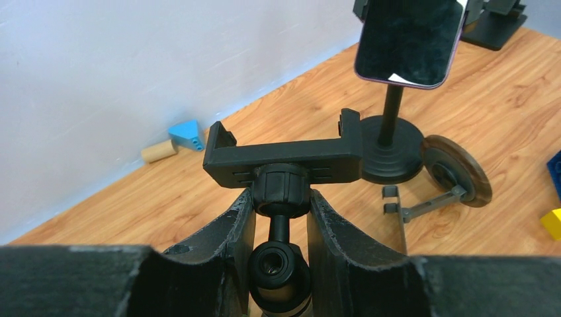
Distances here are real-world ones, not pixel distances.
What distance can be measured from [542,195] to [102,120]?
1.854ft

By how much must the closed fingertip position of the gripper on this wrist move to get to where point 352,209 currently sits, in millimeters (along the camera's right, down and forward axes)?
(85, 43, 209)

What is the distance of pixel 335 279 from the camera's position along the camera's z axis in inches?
2.54

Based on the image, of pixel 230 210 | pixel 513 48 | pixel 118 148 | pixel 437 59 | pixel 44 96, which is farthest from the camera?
pixel 513 48

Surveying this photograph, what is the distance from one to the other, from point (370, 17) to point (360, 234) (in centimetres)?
19.6

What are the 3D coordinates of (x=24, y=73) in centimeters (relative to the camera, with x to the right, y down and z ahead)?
(-28.8, -9.7, 31.2)

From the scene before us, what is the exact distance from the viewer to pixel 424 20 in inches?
8.15

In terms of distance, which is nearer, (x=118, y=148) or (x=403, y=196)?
(x=403, y=196)

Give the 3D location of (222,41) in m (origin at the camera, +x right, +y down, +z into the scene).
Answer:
(-0.092, -0.175, 0.418)

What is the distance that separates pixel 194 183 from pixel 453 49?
0.35 meters

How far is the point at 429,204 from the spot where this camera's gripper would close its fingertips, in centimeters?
21.5

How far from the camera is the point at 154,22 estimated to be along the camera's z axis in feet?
1.16

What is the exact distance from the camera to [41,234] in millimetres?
413

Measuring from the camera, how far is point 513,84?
17.07 inches

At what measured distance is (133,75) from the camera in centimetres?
37.8

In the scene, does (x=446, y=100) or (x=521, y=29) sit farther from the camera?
(x=521, y=29)

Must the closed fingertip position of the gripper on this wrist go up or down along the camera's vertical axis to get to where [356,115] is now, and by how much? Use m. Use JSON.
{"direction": "up", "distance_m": 0.037}

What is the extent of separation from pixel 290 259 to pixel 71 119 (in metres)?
0.39

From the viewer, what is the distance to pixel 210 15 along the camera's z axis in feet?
1.26

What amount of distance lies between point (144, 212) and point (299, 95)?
12.05 inches

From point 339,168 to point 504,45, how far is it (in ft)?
1.77

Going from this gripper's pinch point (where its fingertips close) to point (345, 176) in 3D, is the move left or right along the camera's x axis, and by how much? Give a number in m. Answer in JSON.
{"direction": "right", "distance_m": 0.028}

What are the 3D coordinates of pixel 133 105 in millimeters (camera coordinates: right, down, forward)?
(-215, -79, 403)

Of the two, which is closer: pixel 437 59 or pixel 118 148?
pixel 437 59

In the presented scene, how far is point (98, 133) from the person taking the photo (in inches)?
15.74

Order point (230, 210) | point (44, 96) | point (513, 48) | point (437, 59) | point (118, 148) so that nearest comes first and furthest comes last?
1. point (230, 210)
2. point (437, 59)
3. point (44, 96)
4. point (118, 148)
5. point (513, 48)

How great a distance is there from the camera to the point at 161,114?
0.44 m
